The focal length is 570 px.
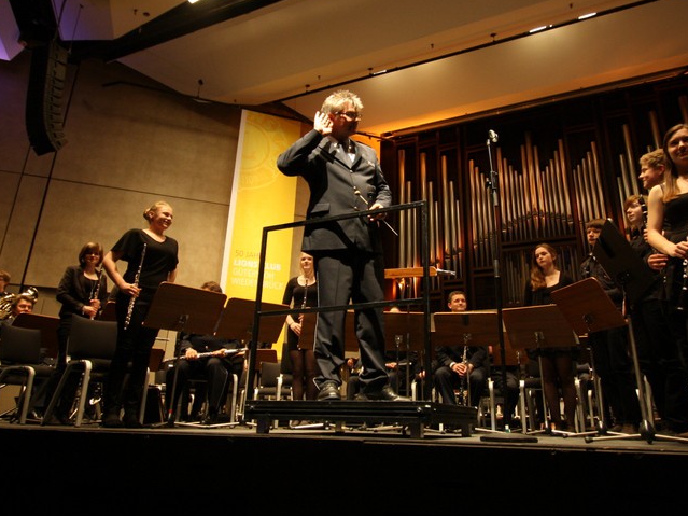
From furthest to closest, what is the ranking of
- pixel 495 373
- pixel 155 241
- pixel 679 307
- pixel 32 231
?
pixel 32 231 → pixel 495 373 → pixel 155 241 → pixel 679 307

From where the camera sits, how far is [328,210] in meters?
2.60

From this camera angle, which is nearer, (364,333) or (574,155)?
(364,333)

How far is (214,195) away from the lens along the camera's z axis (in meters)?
7.89

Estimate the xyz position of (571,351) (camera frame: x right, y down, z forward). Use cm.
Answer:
(160, 66, 399)

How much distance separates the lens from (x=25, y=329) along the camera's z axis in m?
4.28

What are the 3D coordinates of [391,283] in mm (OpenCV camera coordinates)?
(644, 343, 7659)

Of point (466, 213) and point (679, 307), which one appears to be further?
point (466, 213)

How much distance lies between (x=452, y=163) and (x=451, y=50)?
1806 millimetres

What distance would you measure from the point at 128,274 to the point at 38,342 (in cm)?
128

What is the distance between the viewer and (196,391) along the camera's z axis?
4954 mm

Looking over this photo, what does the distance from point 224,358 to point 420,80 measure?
15.1 ft

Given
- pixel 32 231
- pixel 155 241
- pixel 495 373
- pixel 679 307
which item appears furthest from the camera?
pixel 32 231

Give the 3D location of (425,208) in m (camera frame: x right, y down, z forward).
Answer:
(0.31, -0.19, 2.16)

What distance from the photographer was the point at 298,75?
7.26 metres

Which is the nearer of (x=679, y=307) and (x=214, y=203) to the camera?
(x=679, y=307)

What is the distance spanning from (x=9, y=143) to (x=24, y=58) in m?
1.22

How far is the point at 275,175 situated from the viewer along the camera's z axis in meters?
7.97

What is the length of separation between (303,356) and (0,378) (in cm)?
220

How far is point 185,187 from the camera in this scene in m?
7.79

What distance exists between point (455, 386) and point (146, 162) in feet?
16.6

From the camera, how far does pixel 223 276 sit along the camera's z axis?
7420 millimetres

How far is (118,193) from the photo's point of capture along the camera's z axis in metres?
7.54
